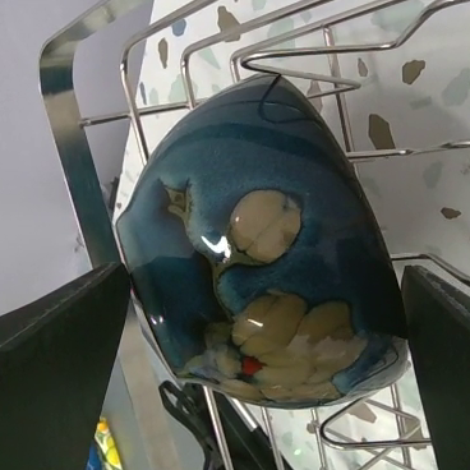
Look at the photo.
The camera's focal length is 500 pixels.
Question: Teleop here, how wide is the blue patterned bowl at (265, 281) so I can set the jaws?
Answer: It's about 2.5 inches across.

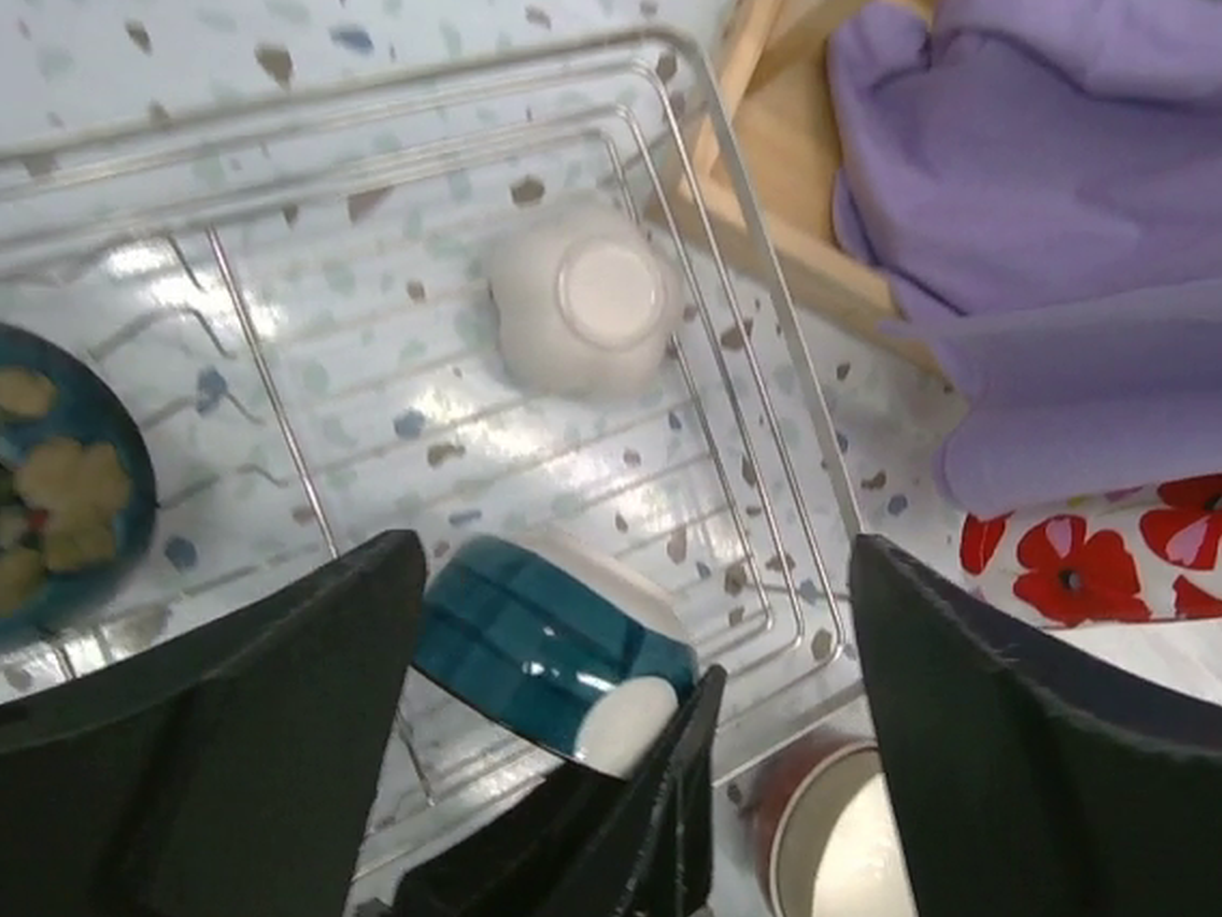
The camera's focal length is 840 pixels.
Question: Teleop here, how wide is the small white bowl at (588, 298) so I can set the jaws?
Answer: It's about 3.5 inches across.

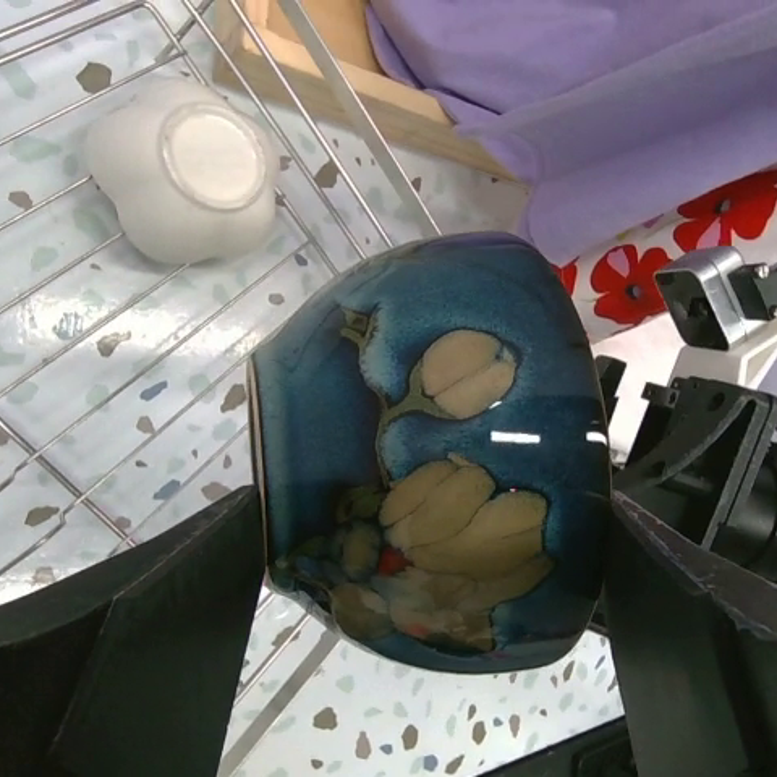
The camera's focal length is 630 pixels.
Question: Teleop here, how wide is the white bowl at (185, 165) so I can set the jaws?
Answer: It's about 3.3 inches across.

